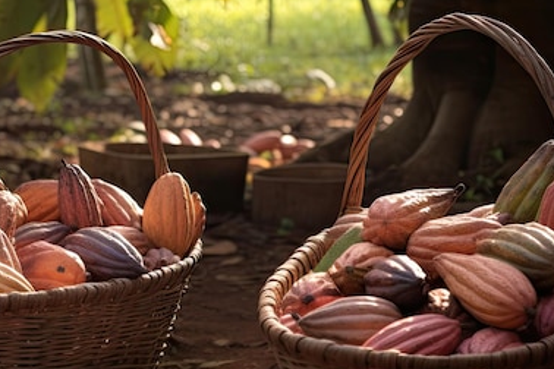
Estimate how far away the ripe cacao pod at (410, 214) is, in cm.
228.3
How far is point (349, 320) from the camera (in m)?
2.053
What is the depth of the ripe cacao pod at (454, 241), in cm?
220.5
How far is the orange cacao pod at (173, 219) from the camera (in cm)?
260.2
